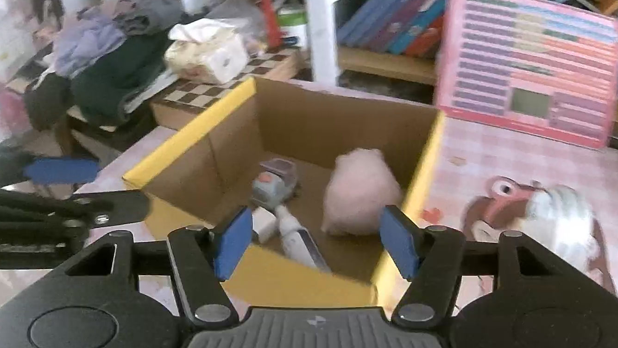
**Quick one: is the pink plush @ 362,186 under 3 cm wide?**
no

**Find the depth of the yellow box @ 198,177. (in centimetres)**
37.4 cm, roughly.

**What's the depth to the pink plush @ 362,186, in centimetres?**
About 32.5 cm.

